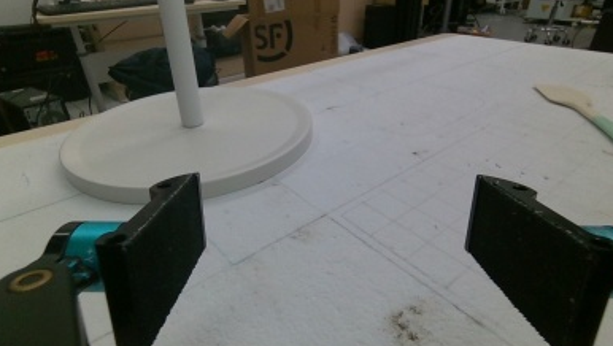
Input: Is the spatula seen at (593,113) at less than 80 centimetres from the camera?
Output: yes
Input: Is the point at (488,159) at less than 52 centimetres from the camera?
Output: yes
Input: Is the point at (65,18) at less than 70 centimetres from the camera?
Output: no
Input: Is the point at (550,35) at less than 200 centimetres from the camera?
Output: no
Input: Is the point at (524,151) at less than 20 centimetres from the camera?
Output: no
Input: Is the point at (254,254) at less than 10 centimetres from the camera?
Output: no
